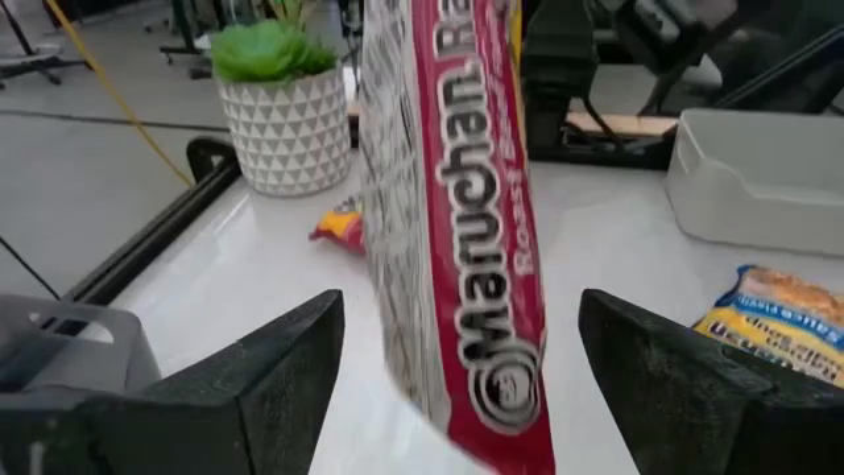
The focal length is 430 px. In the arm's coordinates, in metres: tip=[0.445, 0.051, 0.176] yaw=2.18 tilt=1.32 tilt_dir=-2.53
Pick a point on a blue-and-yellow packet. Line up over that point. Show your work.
Blue-and-yellow packet: pixel (778, 317)
Going straight down, the gripper lands at: (465, 316)
Error right in the image ≈ 0.231 m
Error up in the image ≈ 0.132 m
Image right, in the arm's axes = (cos(yaw), sin(yaw)) = (cos(2.18), sin(2.18)) = (-0.572, 0.820)
Image up, in the arm's axes = (-sin(yaw), cos(yaw)) = (-0.820, -0.572)
Move = error right × image right + error up × image up = 0.231 × (-0.572, 0.820) + 0.132 × (-0.820, -0.572) = (-0.240, 0.114) m
Target = tip + move = (0.445, 0.051) + (-0.240, 0.114) = (0.205, 0.165) m
Distance to move = √((-0.240)² + 0.114²) = 0.266 m
Lined up to begin with (within 0.02 m)? 0.266 ≥ 0.02, so no
